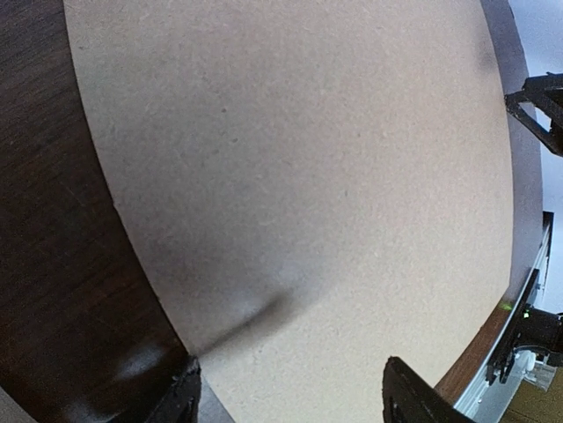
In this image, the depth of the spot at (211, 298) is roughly 94 millimeters.
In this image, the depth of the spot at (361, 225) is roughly 124 millimeters.
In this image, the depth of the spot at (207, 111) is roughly 84 millimeters.
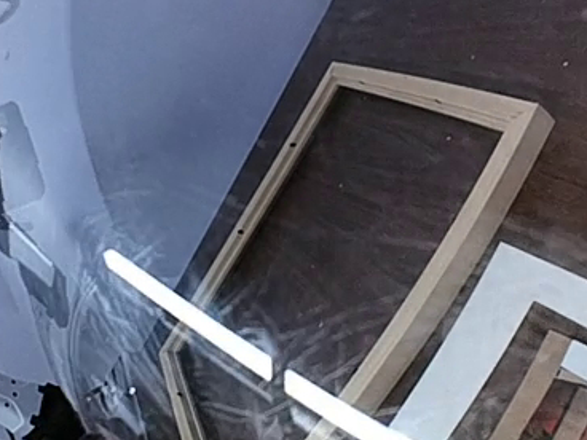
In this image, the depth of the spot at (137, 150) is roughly 796 millimeters.
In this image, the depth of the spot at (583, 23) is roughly 365 millimeters.
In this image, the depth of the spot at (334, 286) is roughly 500 millimeters.
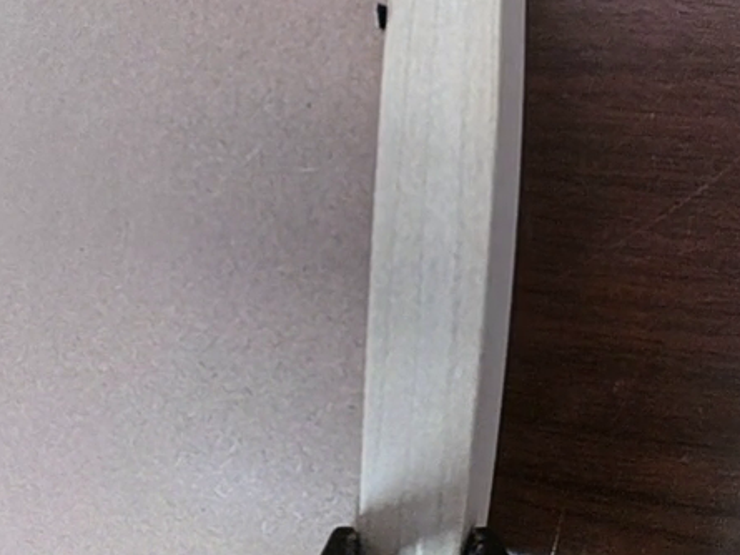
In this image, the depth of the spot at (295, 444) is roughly 117 millimeters.
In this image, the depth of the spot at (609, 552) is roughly 96 millimeters.
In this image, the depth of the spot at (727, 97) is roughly 82 millimeters.
